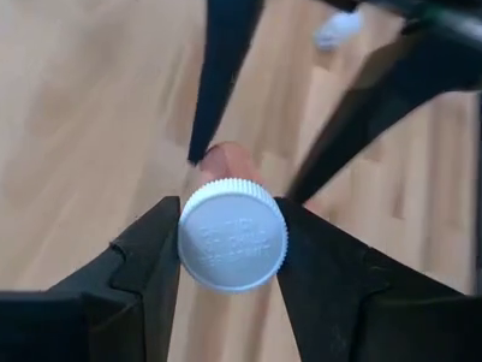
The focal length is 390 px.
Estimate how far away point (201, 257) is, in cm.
8.8
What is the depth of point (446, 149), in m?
0.585
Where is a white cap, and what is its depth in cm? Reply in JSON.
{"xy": [233, 233], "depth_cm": 8.8}
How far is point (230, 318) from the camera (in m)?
0.411
